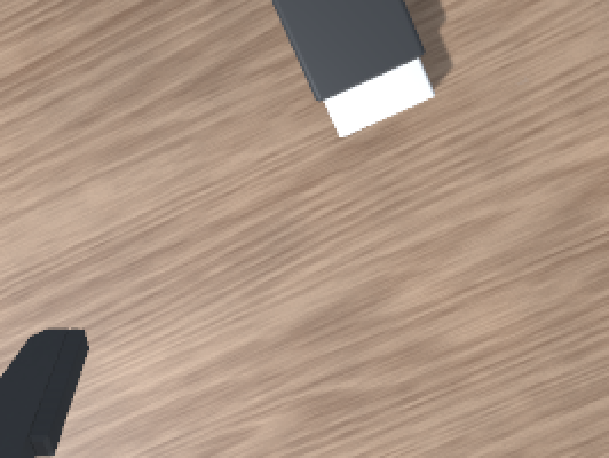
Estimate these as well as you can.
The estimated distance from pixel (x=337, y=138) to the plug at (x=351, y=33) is 3.0 cm.
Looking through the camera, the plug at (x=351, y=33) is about 16.9 cm away.
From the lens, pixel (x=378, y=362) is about 19.9 cm away.
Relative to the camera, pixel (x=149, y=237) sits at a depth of 19.3 cm.
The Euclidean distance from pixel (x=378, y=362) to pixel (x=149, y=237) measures 7.5 cm.
